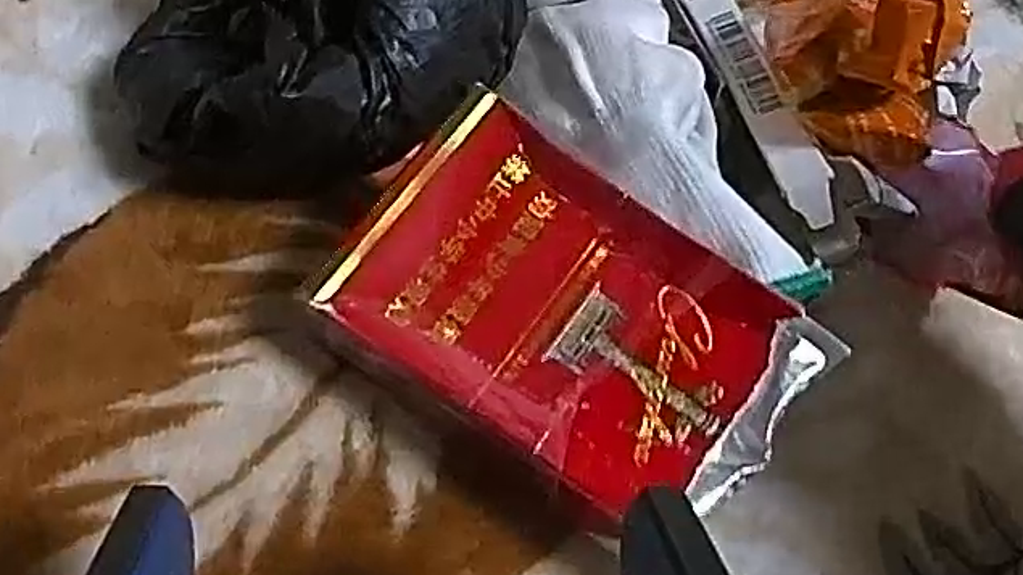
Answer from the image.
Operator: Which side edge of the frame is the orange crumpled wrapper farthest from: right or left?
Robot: Left
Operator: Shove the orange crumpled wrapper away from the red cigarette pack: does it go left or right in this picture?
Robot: Right
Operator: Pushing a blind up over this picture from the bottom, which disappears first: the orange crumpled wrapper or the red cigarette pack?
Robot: The red cigarette pack
